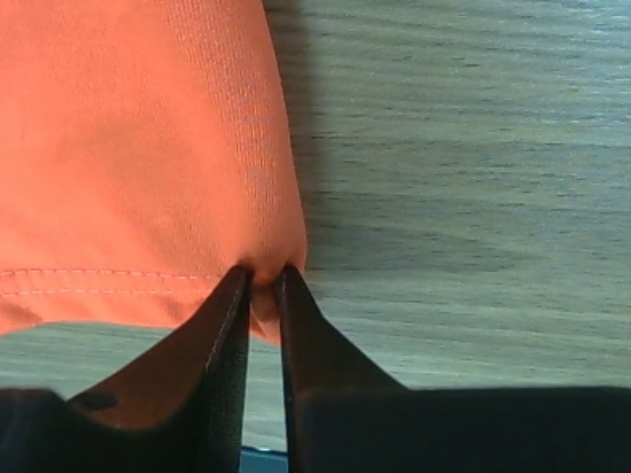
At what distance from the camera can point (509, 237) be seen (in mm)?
132

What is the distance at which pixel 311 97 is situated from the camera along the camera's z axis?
0.11 m

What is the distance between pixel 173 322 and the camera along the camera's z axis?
0.517ft

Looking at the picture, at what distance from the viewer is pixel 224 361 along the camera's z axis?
105 millimetres

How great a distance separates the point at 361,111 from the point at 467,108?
0.02 meters

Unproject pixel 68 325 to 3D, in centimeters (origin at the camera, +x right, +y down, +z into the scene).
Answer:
(-7.6, 2.7, 19.2)

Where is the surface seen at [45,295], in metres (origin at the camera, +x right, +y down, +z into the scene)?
(-0.067, 0.015, 0.156)

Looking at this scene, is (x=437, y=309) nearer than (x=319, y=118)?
No

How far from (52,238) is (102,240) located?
0.043 ft

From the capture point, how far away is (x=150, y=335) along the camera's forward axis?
0.609ft

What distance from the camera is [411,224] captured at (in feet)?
0.44

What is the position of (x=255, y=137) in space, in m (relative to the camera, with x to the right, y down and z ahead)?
(-0.011, -0.018, 0.112)

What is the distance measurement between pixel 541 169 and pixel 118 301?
101 millimetres

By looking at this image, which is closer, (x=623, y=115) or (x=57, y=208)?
(x=623, y=115)

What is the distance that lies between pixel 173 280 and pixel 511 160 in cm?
8.0

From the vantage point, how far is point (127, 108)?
0.12 meters

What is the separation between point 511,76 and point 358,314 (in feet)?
0.25

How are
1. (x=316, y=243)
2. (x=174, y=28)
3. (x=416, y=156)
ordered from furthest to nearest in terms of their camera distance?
(x=316, y=243) > (x=416, y=156) > (x=174, y=28)

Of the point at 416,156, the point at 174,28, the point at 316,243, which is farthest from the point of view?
the point at 316,243

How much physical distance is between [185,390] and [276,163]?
0.05 metres

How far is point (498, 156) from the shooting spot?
117 mm

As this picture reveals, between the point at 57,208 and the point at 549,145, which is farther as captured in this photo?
the point at 57,208

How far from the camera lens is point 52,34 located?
106 mm
